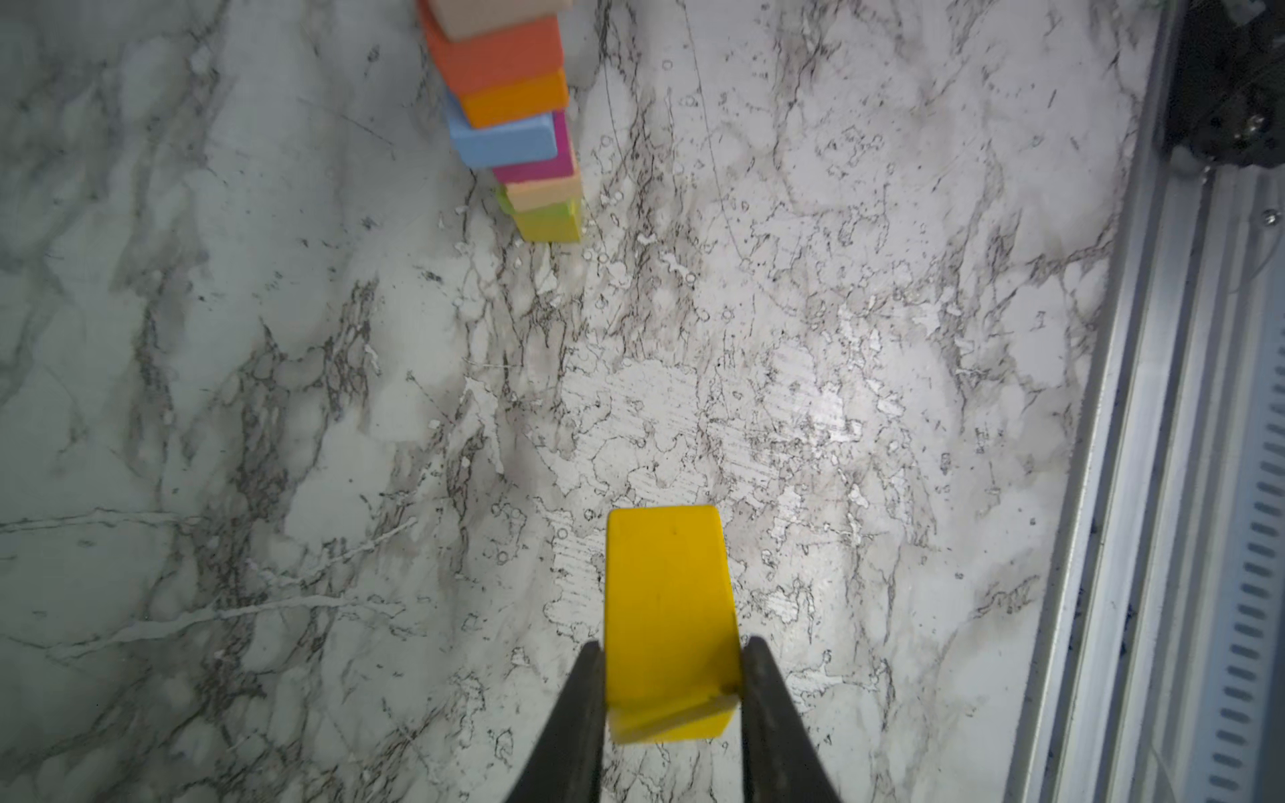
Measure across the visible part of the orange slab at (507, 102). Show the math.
Actual span ≈ 2.8 cm
Opposite edges: (464, 114), (566, 87)
Apparent span = √((566 − 464)² + (114 − 87)²) = 106 px
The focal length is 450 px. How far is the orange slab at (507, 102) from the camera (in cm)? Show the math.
Depth = focal length × actual span ÷ apparent span = 450 × 2.8 ÷ 106 = 11.9 cm
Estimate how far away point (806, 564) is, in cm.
23.4
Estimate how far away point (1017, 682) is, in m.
0.237
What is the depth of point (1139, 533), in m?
0.248
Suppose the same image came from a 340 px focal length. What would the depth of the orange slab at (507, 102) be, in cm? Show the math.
Depth = focal length × actual span ÷ apparent span = 340 × 2.8 ÷ 106 = 9.0 cm
